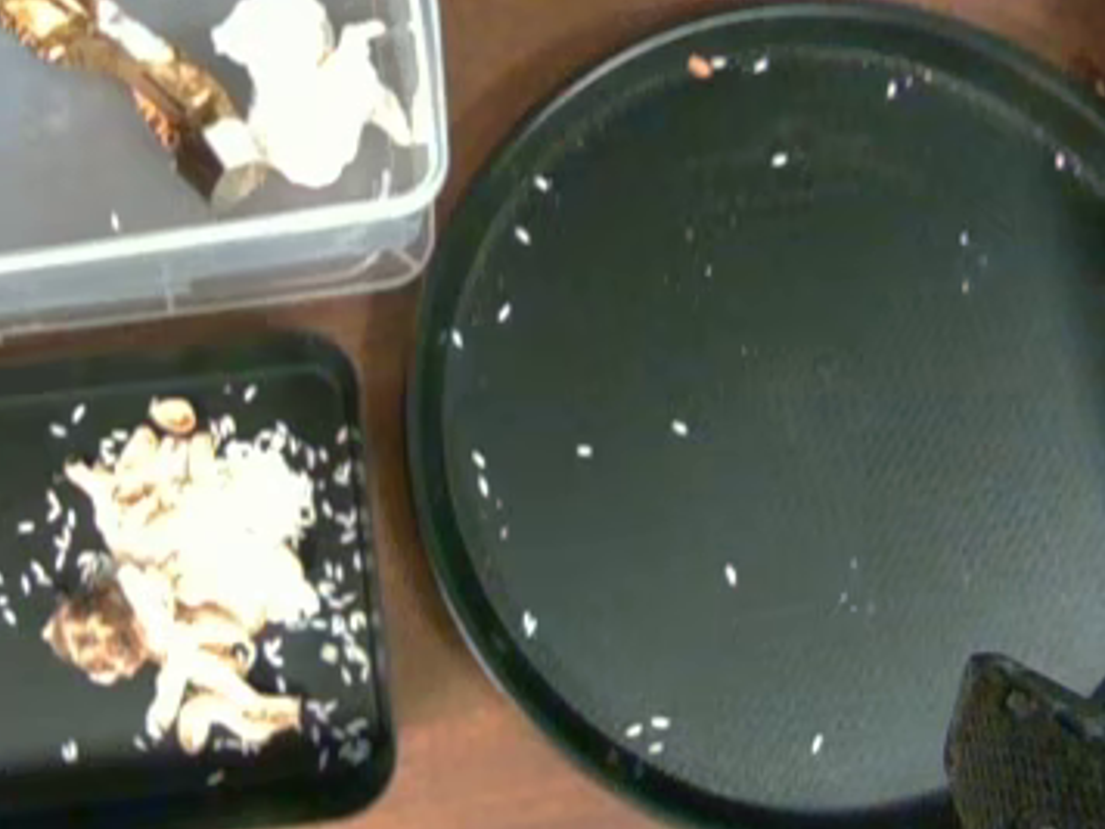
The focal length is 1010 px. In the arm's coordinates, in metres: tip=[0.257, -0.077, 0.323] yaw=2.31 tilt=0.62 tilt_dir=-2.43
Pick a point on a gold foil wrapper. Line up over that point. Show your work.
Gold foil wrapper: at (63, 17)
Where the gripper would land: (444, 572)
Gap right in the image: about -0.164 m
Gap up in the image: about 0.228 m
Image right, in the arm's axes = (cos(yaw), sin(yaw)) = (cos(2.31), sin(2.31)) = (-0.674, 0.739)
Image up, in the arm's axes = (-sin(yaw), cos(yaw)) = (-0.739, -0.674)
Move = gap right * image right + gap up * image up = -0.164 * (-0.674, 0.739) + 0.228 * (-0.739, -0.674) = (-0.058, -0.275) m
Goal = tip + move = (0.257, -0.077) + (-0.058, -0.275) = (0.199, -0.352) m
Length of the move = sqrt((-0.058)^2 + (-0.275)^2) = 0.281 m
Lined up to begin with (within 0.02 m)? 0.281 >= 0.02, so no
